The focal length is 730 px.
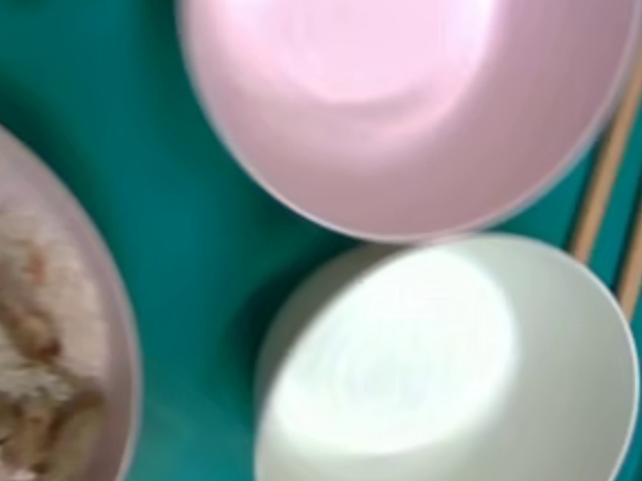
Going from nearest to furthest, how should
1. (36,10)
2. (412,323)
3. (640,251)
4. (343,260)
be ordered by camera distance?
(36,10), (343,260), (412,323), (640,251)

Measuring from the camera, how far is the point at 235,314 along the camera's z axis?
0.23 meters

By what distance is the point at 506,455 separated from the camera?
26.1 centimetres

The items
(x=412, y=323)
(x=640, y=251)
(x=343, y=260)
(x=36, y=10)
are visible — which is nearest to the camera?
(x=36, y=10)

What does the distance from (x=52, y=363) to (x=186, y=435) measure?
0.06 m

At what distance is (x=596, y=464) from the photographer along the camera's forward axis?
0.24 m

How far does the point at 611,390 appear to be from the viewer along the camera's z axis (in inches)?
9.32

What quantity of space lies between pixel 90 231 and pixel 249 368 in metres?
0.08

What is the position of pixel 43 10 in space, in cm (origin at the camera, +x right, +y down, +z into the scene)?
(-7.7, -6.4, 19.5)

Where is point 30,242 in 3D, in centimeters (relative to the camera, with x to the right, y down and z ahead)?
(-8.3, 0.1, 19.9)

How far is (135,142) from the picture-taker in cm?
21.1

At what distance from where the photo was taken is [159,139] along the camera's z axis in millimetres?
213

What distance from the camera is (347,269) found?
8.43 inches

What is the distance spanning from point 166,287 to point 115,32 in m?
0.08

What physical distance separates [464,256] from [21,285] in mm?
137

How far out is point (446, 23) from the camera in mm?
232

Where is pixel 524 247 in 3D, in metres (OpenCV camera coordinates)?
(0.056, 0.002, 0.214)

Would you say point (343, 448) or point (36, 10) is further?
point (343, 448)

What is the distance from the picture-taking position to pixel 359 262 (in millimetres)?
211

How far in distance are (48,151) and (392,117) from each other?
10.5 centimetres

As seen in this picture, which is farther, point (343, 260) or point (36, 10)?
point (343, 260)

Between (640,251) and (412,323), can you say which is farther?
(640,251)

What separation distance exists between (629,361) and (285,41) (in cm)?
14.0
